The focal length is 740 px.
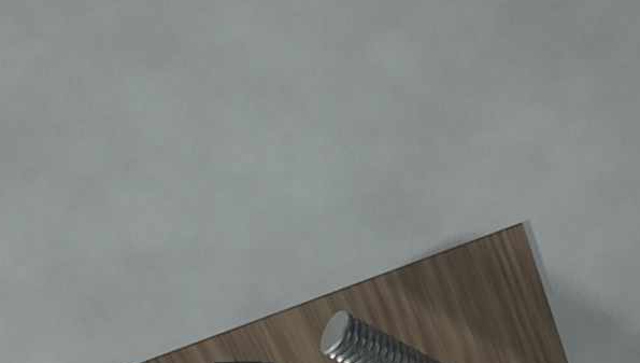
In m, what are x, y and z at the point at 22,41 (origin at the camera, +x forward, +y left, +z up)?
(0.276, 0.113, 0.053)

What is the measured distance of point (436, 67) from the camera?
11.44 inches

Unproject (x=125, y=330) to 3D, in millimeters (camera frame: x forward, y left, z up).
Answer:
(330, 87, -66)

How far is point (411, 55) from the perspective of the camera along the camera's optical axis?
0.945 ft

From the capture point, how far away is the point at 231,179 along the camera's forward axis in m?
0.304

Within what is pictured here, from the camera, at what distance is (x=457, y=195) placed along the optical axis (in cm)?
31.4

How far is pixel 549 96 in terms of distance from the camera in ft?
0.979

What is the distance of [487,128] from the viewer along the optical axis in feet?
0.992

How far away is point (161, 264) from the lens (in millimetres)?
318

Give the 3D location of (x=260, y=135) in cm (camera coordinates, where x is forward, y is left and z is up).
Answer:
(29.7, 2.4, 1.9)

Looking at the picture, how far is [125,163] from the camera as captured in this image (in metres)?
0.298

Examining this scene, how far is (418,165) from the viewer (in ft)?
1.007
